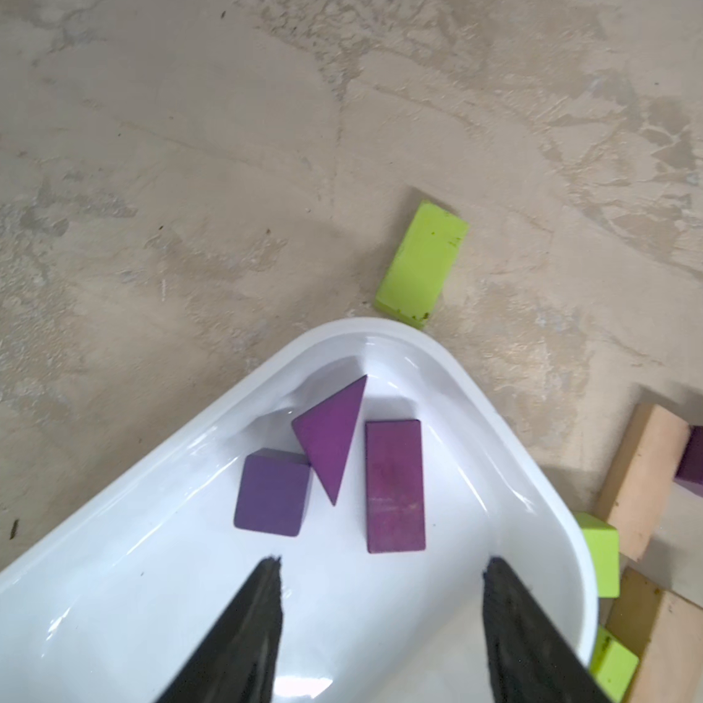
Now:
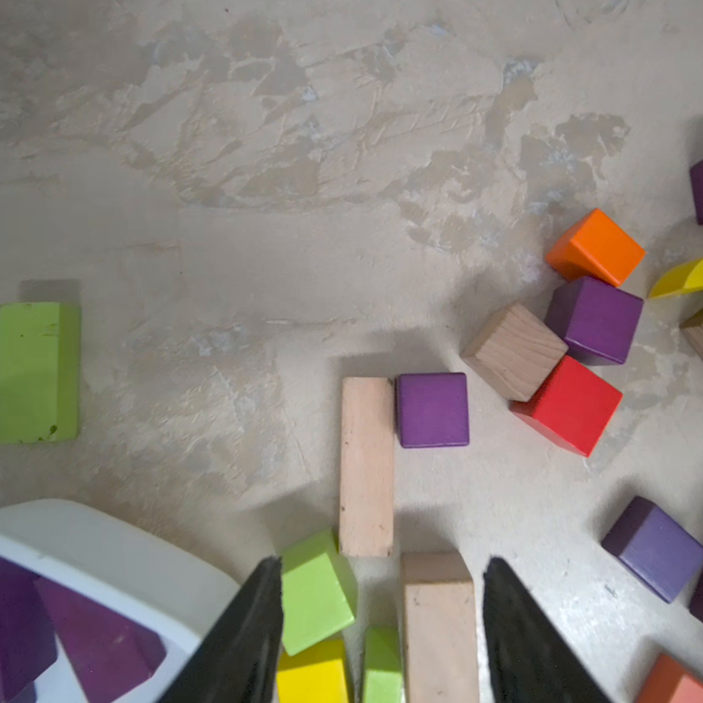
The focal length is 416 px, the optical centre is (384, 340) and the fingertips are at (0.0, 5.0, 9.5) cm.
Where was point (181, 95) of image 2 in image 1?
[599, 124]
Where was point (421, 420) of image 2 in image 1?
out of view
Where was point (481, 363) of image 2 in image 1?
out of view
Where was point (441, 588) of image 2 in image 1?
[692, 610]
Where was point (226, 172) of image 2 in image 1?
[610, 199]
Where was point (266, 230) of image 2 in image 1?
[621, 258]
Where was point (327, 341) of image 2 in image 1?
[634, 368]
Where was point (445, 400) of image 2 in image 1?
out of view
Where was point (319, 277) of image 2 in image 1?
[647, 316]
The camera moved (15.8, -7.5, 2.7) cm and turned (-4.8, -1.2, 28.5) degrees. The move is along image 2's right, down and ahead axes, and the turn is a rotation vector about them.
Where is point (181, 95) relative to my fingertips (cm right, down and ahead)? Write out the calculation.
In image 1: (599, 124)
Lens distortion: small
Corrected for the turn = (599, 124) rotated by (4.8, 1.2, -28.5) degrees = (475, -9)
Disparity in x = 475 − 181 = 294 px
Pixels from centre = 475 − 384 = 91 px
Depth = (focal length × move right − pixels from centre × move ahead) / disparity = (416 × 15.8 − 91 × 2.7) / 294 = (6572.8 − 245.7) / 294 = 6327.1 / 294 = 21.5 cm
Right of the camera ≈ -10.5 cm
Down from the camera ≈ -11.9 cm
Offset = (right, down, depth) − fingertips = (-10.5, -11.9, 21.5) − (0.0, 5.0, 9.5) = (-10.5, -16.9, 12.0) cm
Between the fingers? no
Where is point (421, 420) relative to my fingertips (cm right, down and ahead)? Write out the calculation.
In image 1: out of view, so can't triangulate
Estimated depth ≈ 17.2 cm
Right of the camera ≈ 1.5 cm
Down from the camera ≈ 3.1 cm
Offset = (right, down, depth) − fingertips = (1.5, 3.1, 17.2) − (0.0, 5.0, 9.5) = (1.5, -1.9, 7.7) cm
Between the fingers? no
